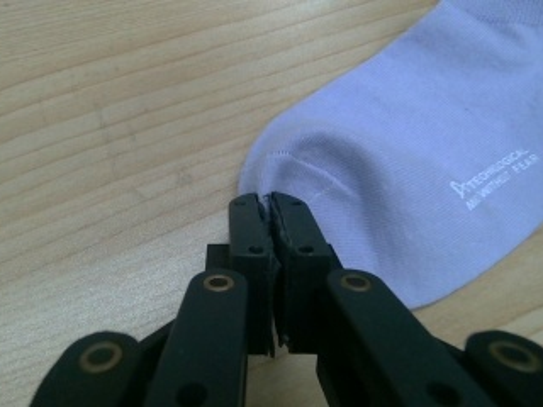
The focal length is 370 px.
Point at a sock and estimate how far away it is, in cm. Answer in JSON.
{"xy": [426, 153], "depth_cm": 11.1}
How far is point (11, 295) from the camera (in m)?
0.107
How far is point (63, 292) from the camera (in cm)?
10.8
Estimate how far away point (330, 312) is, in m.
0.068
